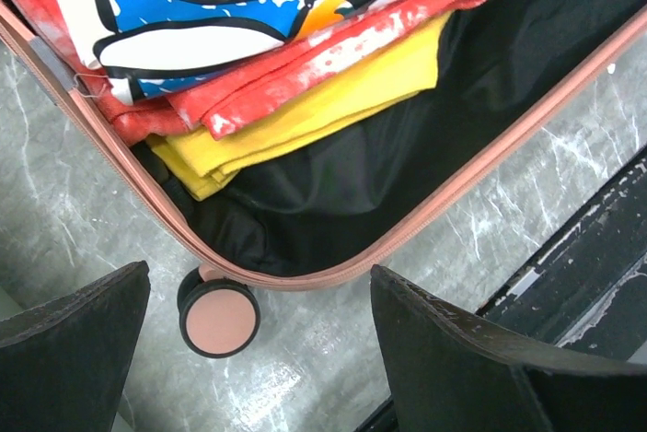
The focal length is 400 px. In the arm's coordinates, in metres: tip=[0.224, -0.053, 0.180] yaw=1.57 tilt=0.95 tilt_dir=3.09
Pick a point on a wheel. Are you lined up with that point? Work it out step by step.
Wheel: pixel (216, 301)
Going straight down, the gripper lands at: (253, 262)
Offset right in the image ~ -0.023 m
Offset up in the image ~ -0.027 m
Image right, in the arm's axes = (cos(yaw), sin(yaw)) = (cos(1.57), sin(1.57)) = (0.001, 1.000)
Image up, in the arm's axes = (-sin(yaw), cos(yaw)) = (-1.000, 0.001)
Move = offset right * image right + offset up * image up = -0.023 * (0.001, 1.000) + (-0.027) * (-1.000, 0.001) = (0.027, -0.023) m
New position = tip + move = (0.224, -0.053) + (0.027, -0.023) = (0.251, -0.076) m
Length of the move = sqrt(0.027**2 + (-0.023)**2) = 0.035 m
Lined up (within 0.02 m)? 0.035 >= 0.02, so no
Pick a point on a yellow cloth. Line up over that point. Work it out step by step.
Yellow cloth: pixel (396, 73)
Going straight down, the gripper lands at: (253, 262)
Offset right in the image ~ 0.097 m
Offset up in the image ~ 0.130 m
Image right, in the arm's axes = (cos(yaw), sin(yaw)) = (cos(1.57), sin(1.57)) = (0.001, 1.000)
Image up, in the arm's axes = (-sin(yaw), cos(yaw)) = (-1.000, 0.001)
Move = offset right * image right + offset up * image up = 0.097 * (0.001, 1.000) + 0.130 * (-1.000, 0.001) = (-0.130, 0.097) m
New position = tip + move = (0.224, -0.053) + (-0.130, 0.097) = (0.094, 0.044) m
Length of the move = sqrt((-0.130)**2 + 0.097**2) = 0.162 m
Lined up already (within 0.02 m)? 0.162 >= 0.02, so no
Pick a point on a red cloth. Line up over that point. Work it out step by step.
Red cloth: pixel (230, 101)
Going straight down, the gripper lands at: (253, 262)
Offset right in the image ~ -0.014 m
Offset up in the image ~ 0.090 m
Image right, in the arm's axes = (cos(yaw), sin(yaw)) = (cos(1.57), sin(1.57)) = (0.001, 1.000)
Image up, in the arm's axes = (-sin(yaw), cos(yaw)) = (-1.000, 0.001)
Move = offset right * image right + offset up * image up = -0.014 * (0.001, 1.000) + 0.090 * (-1.000, 0.001) = (-0.090, -0.014) m
New position = tip + move = (0.224, -0.053) + (-0.090, -0.014) = (0.134, -0.067) m
Length of the move = sqrt((-0.090)**2 + (-0.014)**2) = 0.091 m
Lined up already (within 0.02 m)? 0.091 >= 0.02, so no
